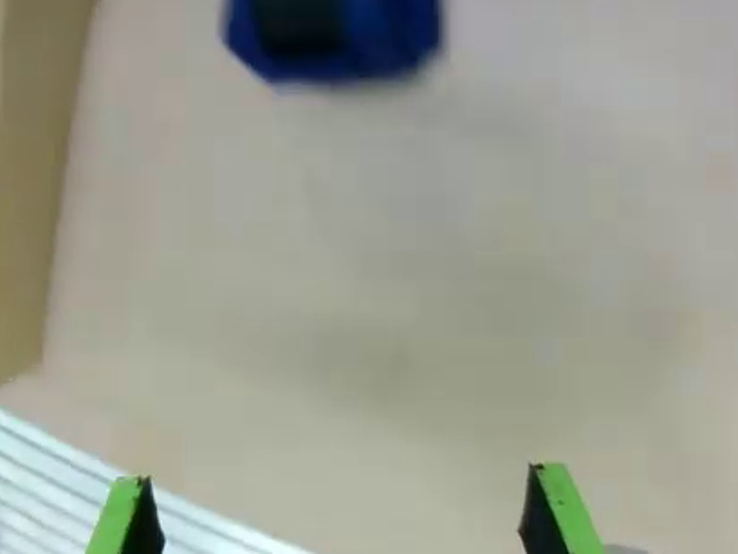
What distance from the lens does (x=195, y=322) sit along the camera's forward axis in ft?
1.025

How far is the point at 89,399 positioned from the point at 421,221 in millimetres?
207

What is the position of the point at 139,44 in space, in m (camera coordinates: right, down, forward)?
(-0.105, -0.111, 0.282)

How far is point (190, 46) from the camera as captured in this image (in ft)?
0.914

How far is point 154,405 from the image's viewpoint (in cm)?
33.0

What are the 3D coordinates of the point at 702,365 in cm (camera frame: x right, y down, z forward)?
(15.5, 3.8, 27.5)

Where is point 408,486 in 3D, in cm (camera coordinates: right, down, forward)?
(2.1, 10.4, 31.5)

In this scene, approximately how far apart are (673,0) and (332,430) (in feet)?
0.828

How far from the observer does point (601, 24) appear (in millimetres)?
248

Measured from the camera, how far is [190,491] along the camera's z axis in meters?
0.342

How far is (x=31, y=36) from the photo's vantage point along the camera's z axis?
240 mm

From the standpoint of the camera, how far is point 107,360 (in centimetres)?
32.7

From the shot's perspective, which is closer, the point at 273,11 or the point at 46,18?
the point at 273,11

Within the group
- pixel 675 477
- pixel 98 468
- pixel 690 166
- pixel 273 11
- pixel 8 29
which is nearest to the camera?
pixel 273 11

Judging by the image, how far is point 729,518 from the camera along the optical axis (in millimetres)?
291

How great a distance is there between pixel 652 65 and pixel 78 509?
57.3 centimetres

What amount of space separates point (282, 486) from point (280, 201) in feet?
0.487

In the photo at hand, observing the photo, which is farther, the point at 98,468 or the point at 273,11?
the point at 98,468

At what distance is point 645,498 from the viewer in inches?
11.65

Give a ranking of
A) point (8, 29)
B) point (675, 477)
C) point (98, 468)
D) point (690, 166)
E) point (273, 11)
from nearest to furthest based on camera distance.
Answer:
point (273, 11), point (8, 29), point (690, 166), point (675, 477), point (98, 468)

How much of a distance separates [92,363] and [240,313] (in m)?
0.095

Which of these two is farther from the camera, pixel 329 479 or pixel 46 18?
pixel 329 479

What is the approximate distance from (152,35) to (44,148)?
74mm
